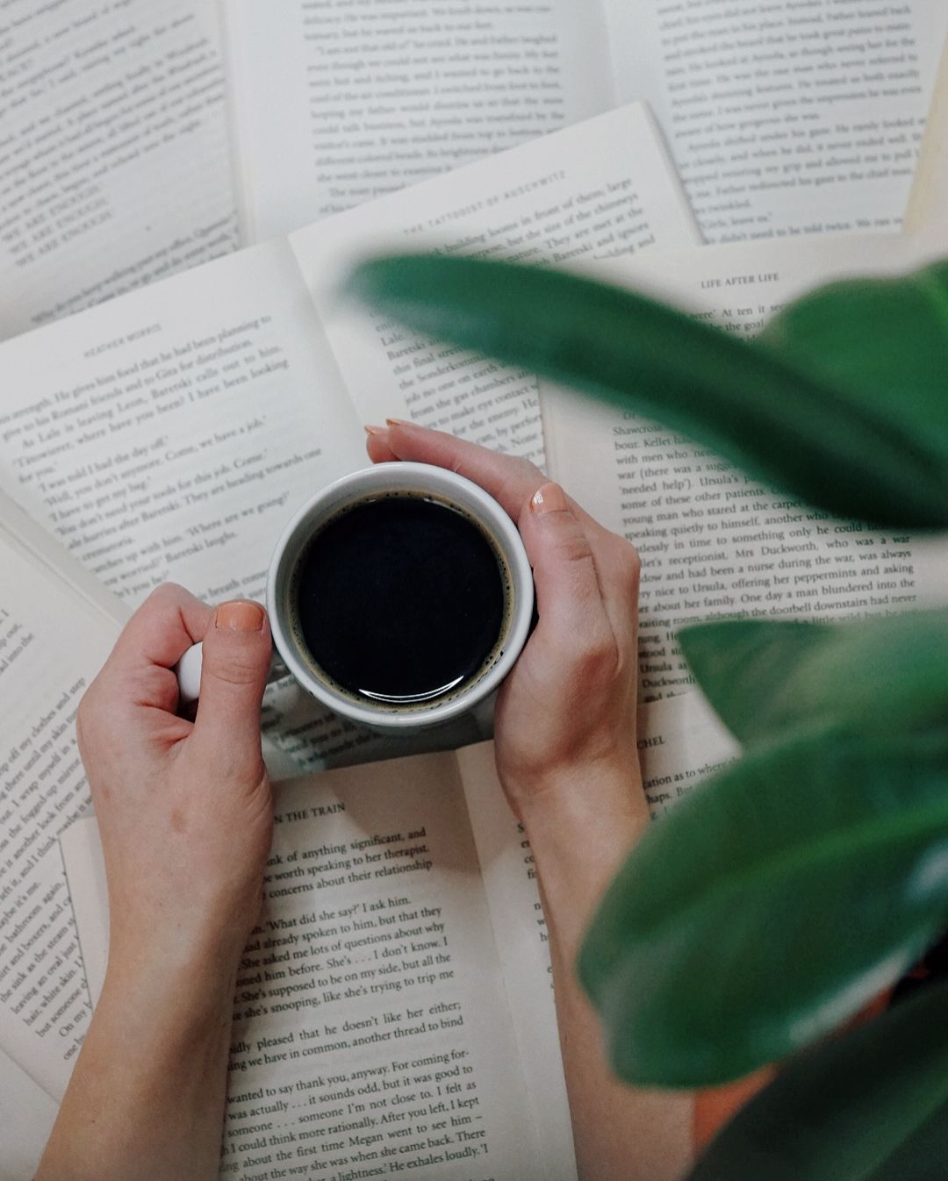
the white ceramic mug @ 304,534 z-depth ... 41.9 cm
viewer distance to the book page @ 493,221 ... 50.9 cm
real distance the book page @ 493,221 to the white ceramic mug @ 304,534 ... 15.8 cm
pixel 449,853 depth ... 48.3 cm
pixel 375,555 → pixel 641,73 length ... 22.6 cm
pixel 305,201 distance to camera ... 52.0 cm
